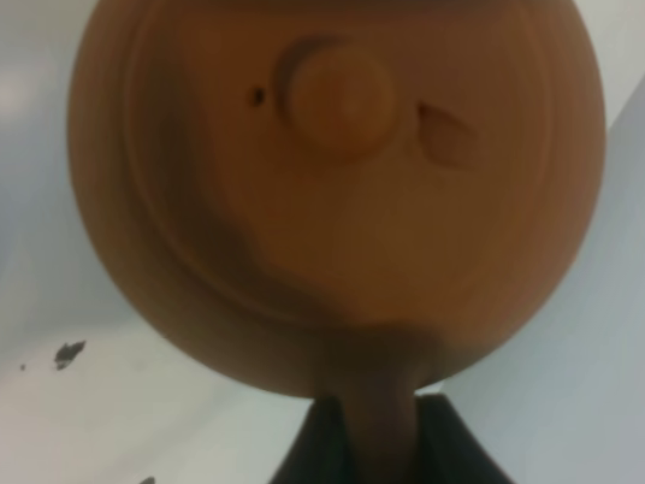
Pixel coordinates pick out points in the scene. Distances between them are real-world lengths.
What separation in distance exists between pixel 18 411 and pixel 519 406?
12.97 inches

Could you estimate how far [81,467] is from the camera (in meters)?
0.274

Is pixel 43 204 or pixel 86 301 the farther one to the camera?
pixel 86 301

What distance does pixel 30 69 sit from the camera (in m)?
0.180

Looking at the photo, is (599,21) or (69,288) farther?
(599,21)

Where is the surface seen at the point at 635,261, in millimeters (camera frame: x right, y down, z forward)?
(184, 12, 427)

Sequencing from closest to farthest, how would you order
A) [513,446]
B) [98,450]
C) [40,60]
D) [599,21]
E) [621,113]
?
[40,60]
[98,450]
[599,21]
[621,113]
[513,446]

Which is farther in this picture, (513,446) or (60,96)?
(513,446)

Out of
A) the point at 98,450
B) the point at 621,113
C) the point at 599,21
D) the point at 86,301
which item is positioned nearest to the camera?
the point at 86,301

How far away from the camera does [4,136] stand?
185 millimetres

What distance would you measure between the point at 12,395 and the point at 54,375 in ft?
0.044

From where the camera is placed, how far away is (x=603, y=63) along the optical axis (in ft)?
1.149

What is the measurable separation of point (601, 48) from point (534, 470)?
268 millimetres

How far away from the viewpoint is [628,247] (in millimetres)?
429

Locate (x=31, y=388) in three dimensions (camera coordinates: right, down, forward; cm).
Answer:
(-9.2, 4.6, 23.7)

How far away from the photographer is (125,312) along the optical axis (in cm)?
24.4

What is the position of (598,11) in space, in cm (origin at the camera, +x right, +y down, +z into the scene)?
(12.1, -10.1, 32.2)

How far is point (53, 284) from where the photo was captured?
0.220 meters

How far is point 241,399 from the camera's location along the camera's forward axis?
1.040 ft

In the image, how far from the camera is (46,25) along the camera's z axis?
17.6 cm

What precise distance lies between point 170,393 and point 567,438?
27.8 cm

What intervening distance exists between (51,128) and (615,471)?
38.1 centimetres

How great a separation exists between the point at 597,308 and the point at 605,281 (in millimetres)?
18
